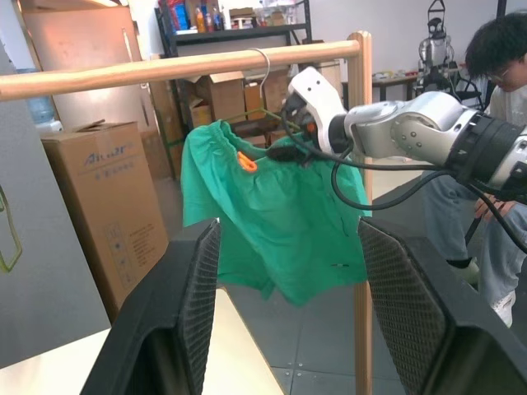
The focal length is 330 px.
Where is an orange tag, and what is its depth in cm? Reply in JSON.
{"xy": [248, 164], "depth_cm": 45.8}
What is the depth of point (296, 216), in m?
0.47
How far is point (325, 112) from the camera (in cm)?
37.4
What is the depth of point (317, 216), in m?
0.47
